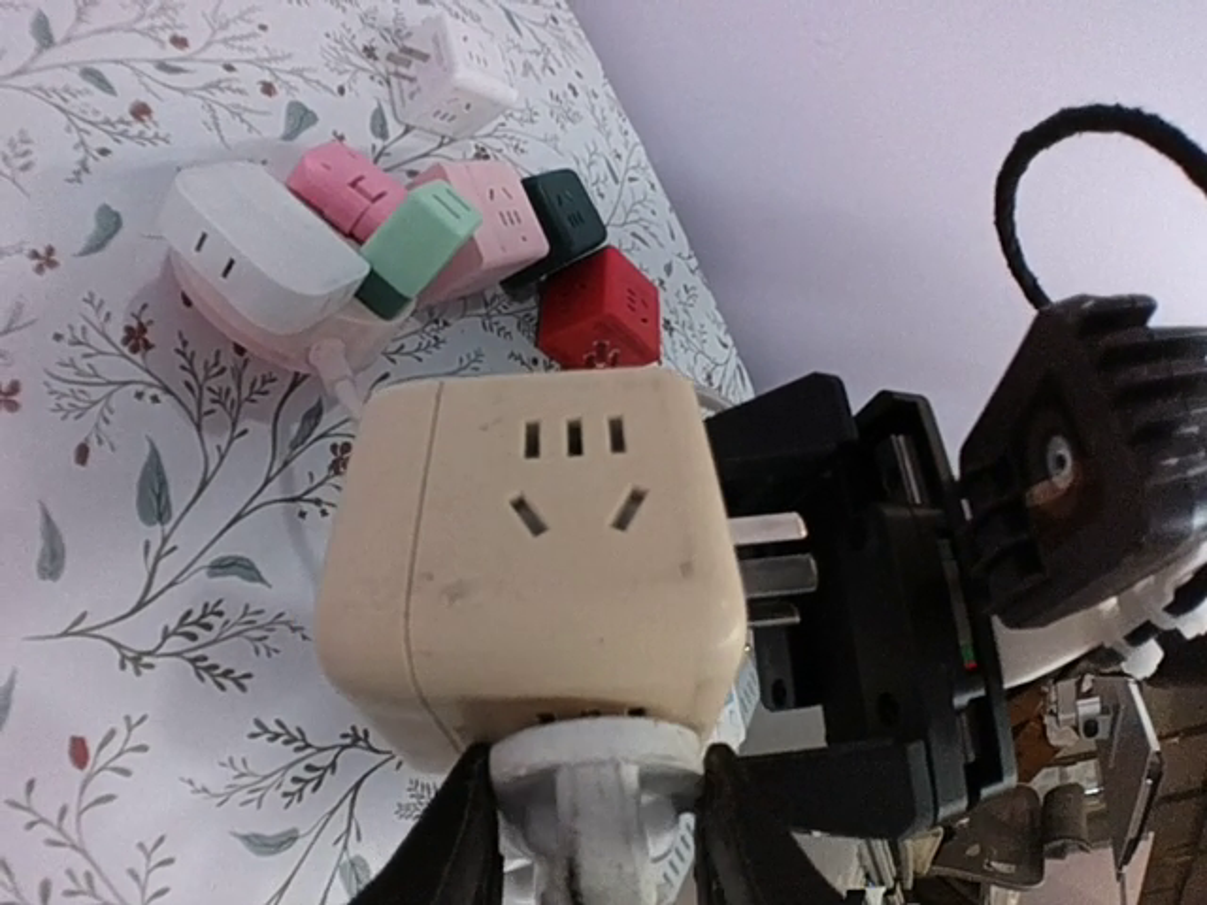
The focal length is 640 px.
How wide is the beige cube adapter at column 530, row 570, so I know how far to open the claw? About 5.7 centimeters.
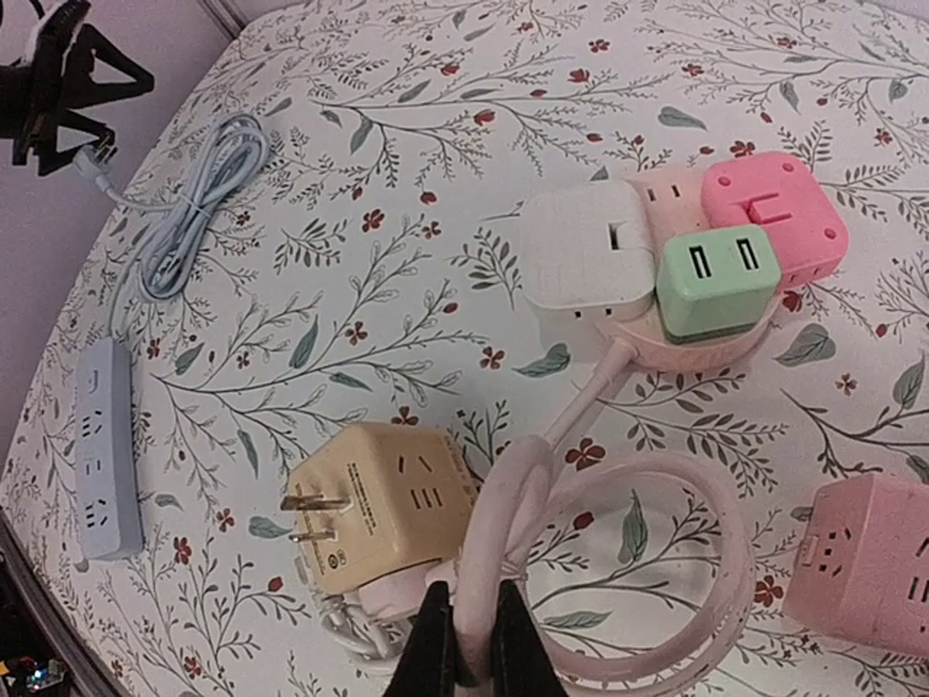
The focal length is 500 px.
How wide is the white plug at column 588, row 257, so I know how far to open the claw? About 5.6 centimeters.
